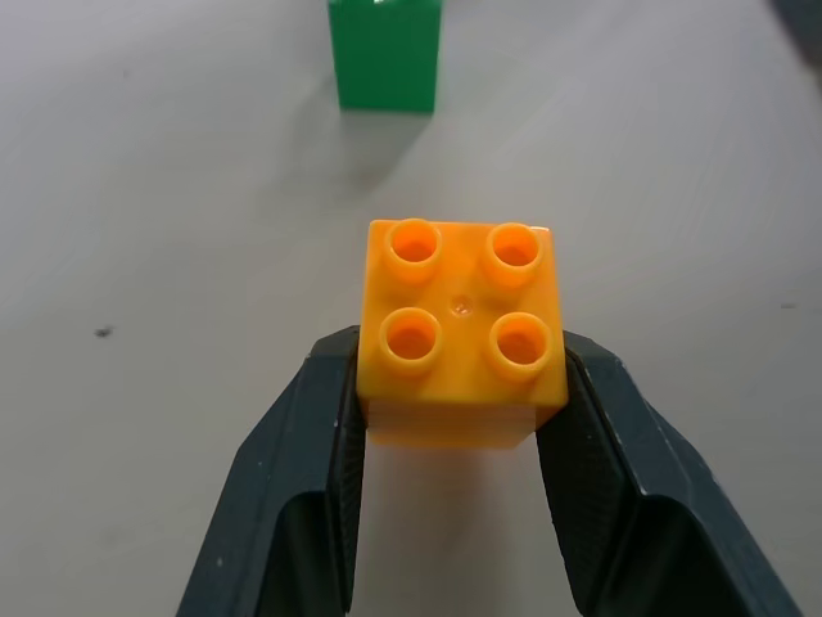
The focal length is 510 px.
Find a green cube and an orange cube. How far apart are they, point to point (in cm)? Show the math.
Green cube: at (384, 50), depth ~ 15.8 cm
Orange cube: at (463, 336), depth ~ 8.0 cm
Gap in the image plane ~ 8.7 cm
Depth gap = 15.8 - 8.0 = 7.8 cm
Distance = sqrt(gap in the image plane**2 + depth gap**2) = sqrt(8.7**2 + 7.8**2) = 11.7 cm
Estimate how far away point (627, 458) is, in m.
0.062
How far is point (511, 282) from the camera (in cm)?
8.2
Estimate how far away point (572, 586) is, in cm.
7.3
